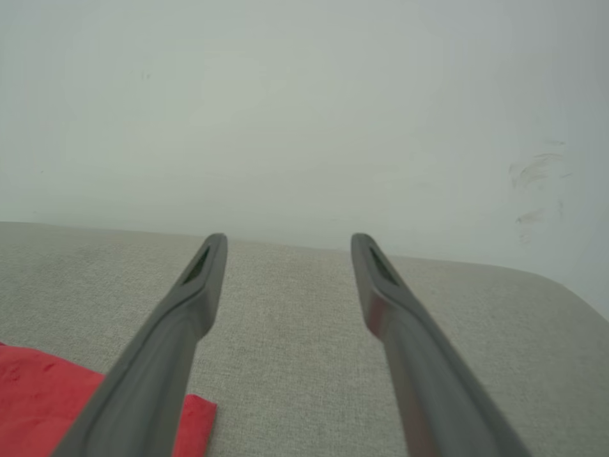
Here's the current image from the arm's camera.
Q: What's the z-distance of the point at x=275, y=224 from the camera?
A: That's 67.5 centimetres.
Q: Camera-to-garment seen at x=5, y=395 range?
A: Looks like 20.7 centimetres.
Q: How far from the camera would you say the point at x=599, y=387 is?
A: The camera is 28.6 centimetres from the point at x=599, y=387.
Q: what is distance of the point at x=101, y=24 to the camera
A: That's 55.5 centimetres.
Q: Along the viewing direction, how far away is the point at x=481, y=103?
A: About 55.1 centimetres from the camera.
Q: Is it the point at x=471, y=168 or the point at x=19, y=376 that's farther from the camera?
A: The point at x=471, y=168 is the more distant one.
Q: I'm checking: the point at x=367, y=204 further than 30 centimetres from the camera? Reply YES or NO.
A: YES
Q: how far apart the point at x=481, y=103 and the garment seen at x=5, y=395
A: It's about 71.0 centimetres.
